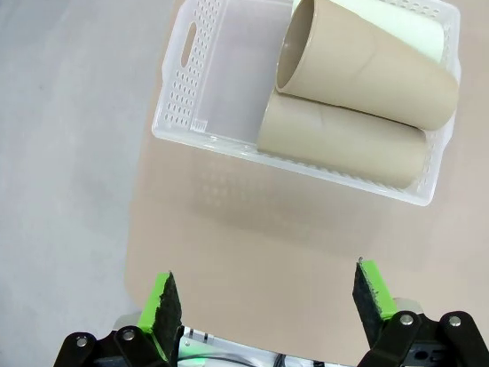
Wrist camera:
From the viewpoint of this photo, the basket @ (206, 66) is 41 centimeters away.
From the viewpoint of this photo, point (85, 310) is 139 centimeters away.
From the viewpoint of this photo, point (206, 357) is 44 centimeters away.
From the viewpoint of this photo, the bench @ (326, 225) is 39 centimeters away.
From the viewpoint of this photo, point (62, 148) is 139 centimeters away.
